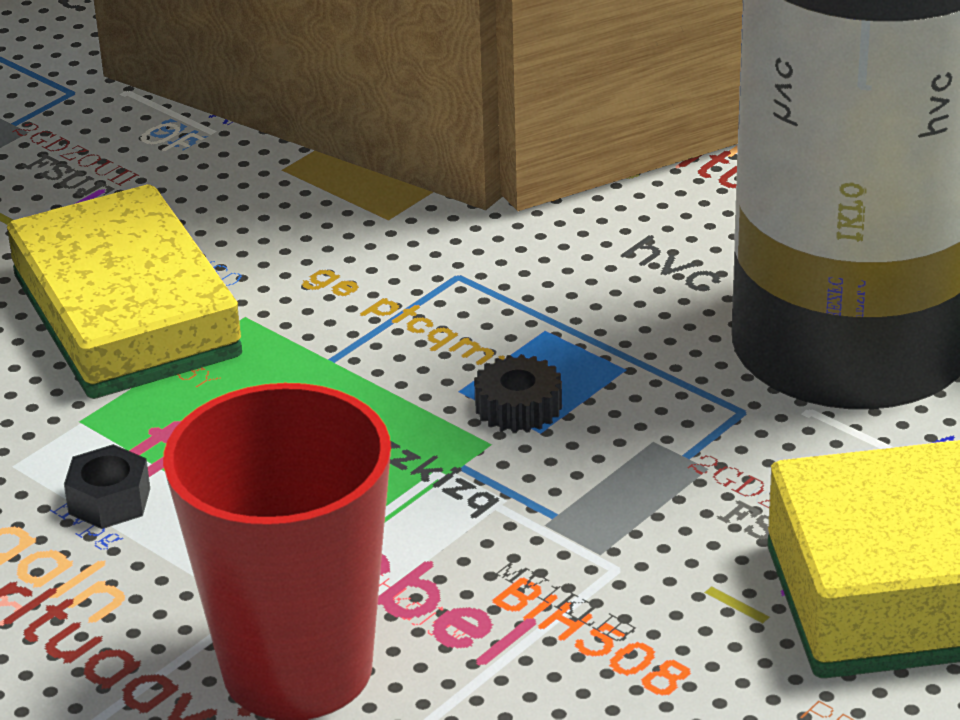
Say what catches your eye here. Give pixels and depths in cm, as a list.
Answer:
- sponge (124,290): 95.1 cm
- nut (107,486): 87.8 cm

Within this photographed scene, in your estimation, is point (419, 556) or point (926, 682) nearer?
point (926, 682)

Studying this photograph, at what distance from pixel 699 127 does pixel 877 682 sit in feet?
1.013

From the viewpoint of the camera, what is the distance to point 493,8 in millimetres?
989

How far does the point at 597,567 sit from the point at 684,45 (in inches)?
10.06

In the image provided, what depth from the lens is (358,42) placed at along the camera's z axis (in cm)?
102.7

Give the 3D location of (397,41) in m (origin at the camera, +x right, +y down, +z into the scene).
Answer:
(-0.032, -0.123, 1.014)

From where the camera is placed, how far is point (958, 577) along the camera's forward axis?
0.796m

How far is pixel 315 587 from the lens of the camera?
0.766 m

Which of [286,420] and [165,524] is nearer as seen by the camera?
[286,420]

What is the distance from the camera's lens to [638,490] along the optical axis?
0.890 m

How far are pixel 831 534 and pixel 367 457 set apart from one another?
14.7 cm

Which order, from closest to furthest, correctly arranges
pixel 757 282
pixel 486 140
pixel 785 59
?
pixel 785 59 → pixel 757 282 → pixel 486 140

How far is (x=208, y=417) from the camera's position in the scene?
2.592 feet

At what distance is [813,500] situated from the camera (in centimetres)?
82.6

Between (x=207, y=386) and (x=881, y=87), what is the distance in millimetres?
267

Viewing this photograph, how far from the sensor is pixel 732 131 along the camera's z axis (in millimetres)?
1059

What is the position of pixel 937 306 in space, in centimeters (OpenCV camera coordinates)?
(15.8, -1.8, 90.4)
